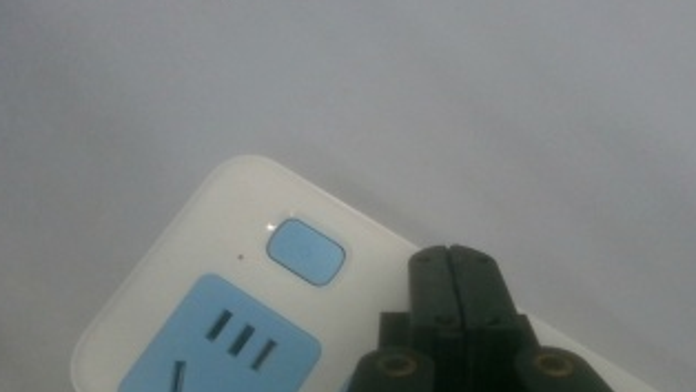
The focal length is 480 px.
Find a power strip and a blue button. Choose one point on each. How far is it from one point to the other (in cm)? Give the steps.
Power strip: pixel (231, 335), depth ≈ 10.9 cm
Blue button: pixel (306, 251), depth ≈ 11.5 cm
Difference across the image ≈ 2.5 cm
Depth difference = 11.5 − 10.9 = 0.6 cm
Total distance = √(difference across the image² + depth difference²) = √(2.5² + 0.6²) = 2.6 cm
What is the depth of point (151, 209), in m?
0.15
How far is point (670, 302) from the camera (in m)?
0.14
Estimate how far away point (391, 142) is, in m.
0.15
